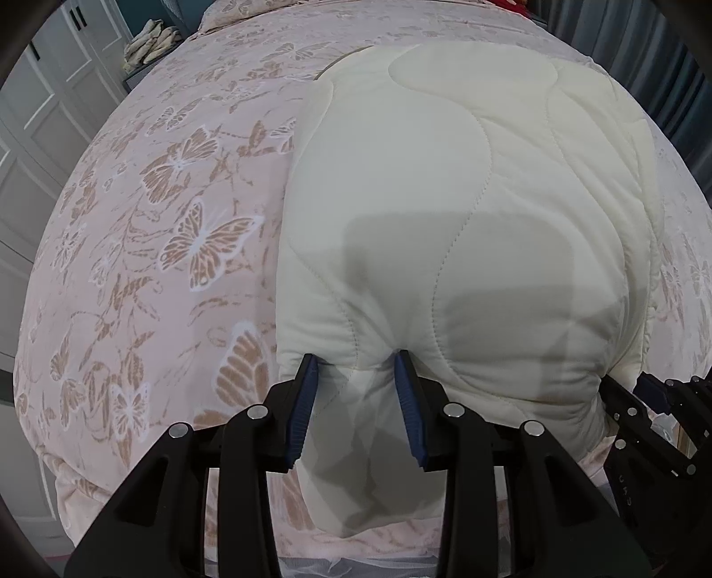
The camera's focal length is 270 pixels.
| true distance pixel (435, 480) to the butterfly-print bedspread at (169, 231) (centimeters) | 31.1 |
| true distance the cream quilted jacket at (467, 231) to pixel (339, 310) (centimeters) | 6.3 |
| true distance pixel (463, 223) to pixel (349, 398) (centimeters) | 9.2 |
| true distance pixel (306, 79) to pixel (353, 319) (centimeters) | 39.7 |
